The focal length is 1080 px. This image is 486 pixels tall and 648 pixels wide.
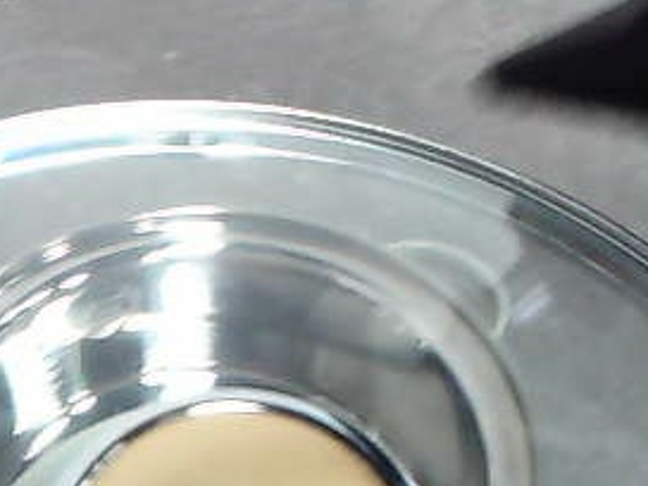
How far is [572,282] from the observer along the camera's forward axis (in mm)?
198

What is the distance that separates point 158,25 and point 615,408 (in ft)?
1.522

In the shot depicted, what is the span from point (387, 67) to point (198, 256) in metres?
0.646

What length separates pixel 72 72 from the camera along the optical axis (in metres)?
0.785

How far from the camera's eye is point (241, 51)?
2.693 ft

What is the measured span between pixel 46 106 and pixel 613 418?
0.434 metres

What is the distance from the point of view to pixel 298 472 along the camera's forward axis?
0.111 meters

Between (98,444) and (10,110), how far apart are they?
2.208 ft

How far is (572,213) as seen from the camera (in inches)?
7.92

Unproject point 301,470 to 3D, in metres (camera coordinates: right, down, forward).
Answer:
(-0.002, 0.024, 0.111)

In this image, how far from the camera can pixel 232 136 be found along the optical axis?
201 millimetres

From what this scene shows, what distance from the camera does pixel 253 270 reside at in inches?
7.61

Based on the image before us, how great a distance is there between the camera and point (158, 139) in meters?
0.198

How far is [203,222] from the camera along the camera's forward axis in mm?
193

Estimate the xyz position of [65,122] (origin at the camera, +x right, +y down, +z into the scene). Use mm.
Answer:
(-47, -22, 195)

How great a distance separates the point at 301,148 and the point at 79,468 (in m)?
0.102

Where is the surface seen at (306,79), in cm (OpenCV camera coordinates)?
(-1.4, -11.8, 80.0)

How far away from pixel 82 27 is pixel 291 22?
0.161m
